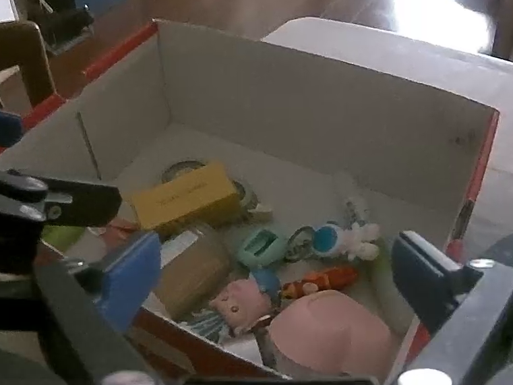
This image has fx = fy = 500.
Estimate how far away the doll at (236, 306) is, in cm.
30.6
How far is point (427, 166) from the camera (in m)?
0.344
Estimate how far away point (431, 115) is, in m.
0.321
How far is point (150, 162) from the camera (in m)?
0.424
